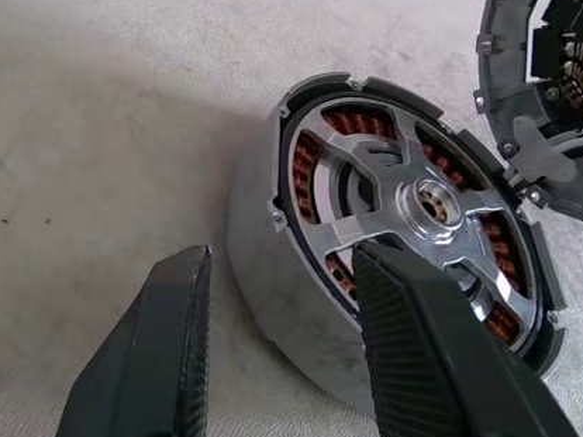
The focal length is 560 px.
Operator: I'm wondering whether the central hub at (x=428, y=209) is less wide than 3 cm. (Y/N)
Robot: Y
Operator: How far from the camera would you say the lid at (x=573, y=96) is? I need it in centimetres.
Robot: 14.1 cm
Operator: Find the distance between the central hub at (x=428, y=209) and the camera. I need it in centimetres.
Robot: 14.4 cm
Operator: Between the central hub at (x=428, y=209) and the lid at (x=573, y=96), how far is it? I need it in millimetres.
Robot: 47 mm
